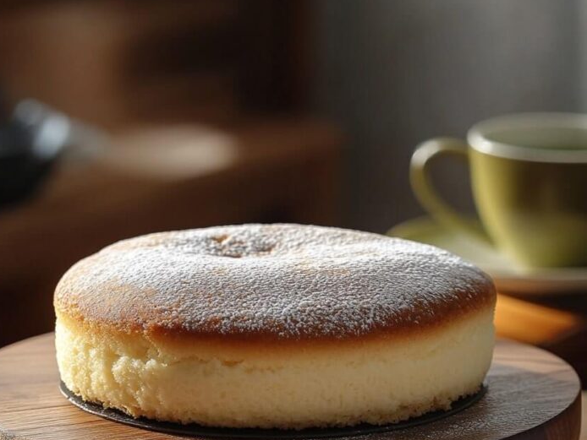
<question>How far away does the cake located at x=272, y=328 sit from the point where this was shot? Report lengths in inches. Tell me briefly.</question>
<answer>The cake located at x=272, y=328 sits about 34.6in away.</answer>
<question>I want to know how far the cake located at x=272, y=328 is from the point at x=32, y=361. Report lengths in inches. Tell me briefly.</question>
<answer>Estimated: 6.8in.</answer>
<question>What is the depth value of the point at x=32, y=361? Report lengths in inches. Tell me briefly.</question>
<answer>39.8in, roughly.</answer>
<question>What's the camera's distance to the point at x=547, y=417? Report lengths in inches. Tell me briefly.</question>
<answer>Estimated at 35.9in.</answer>
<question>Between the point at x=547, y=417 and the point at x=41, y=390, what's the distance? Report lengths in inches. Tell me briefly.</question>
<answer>8.8in or so.</answer>
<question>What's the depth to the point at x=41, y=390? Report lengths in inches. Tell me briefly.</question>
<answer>37.8in from the camera.</answer>
